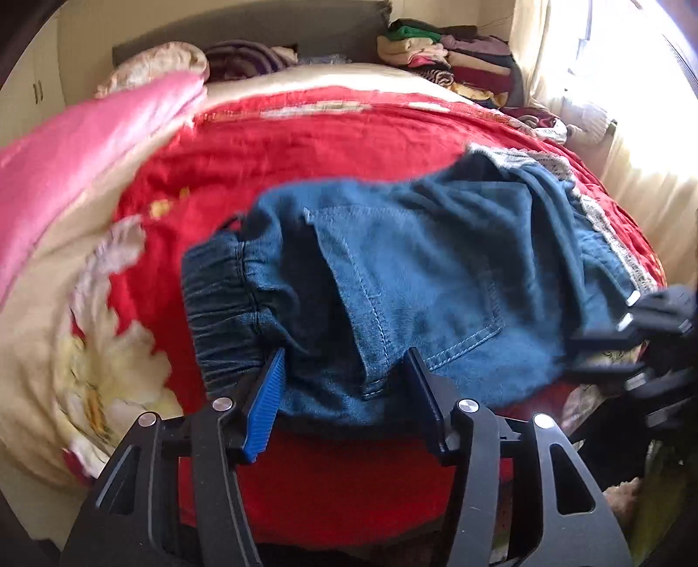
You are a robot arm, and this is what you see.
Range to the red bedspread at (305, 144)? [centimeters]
Roughly 28.6cm
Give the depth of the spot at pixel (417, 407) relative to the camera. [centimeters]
Roughly 9.1cm
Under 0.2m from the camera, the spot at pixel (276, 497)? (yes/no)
Yes
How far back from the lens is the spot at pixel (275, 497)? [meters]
Roughly 0.099m
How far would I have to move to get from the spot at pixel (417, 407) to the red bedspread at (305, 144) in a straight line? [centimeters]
Roughly 30.1cm
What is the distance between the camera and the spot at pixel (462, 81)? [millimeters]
Roughly 1261mm
